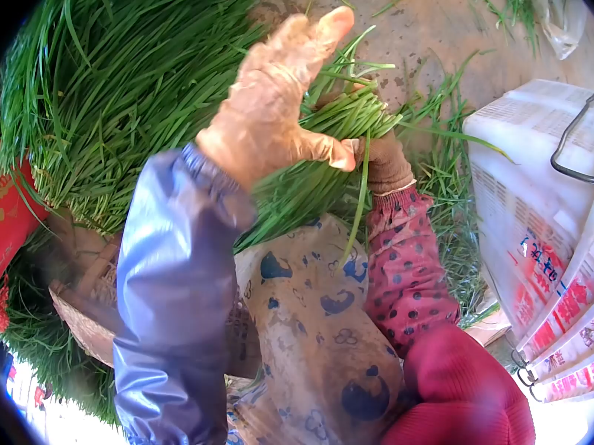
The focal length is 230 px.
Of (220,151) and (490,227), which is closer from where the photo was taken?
(220,151)

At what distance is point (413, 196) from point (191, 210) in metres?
0.259

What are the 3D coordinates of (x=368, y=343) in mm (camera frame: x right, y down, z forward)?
(73, 128, 207)

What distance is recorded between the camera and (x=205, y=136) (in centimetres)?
14.6

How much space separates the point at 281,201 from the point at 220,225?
176 mm

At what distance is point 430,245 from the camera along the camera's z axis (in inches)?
10.44

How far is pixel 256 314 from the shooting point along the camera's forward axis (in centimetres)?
23.4

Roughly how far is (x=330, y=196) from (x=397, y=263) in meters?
0.127

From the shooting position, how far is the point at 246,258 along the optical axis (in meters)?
0.321

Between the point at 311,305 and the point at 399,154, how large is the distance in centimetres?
20.7

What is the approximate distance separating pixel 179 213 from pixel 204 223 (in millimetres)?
17

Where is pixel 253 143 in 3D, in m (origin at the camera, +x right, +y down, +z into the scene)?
(-0.030, -0.053, 0.146)

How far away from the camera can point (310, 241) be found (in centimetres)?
35.3

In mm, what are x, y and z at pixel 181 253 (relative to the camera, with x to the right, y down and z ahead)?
(-72, 20, 128)

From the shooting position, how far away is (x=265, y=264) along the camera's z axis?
277mm

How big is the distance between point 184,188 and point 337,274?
0.954ft

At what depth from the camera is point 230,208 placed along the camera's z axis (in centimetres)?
14.9

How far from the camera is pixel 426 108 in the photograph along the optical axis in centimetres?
34.1

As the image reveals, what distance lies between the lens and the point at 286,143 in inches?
6.27
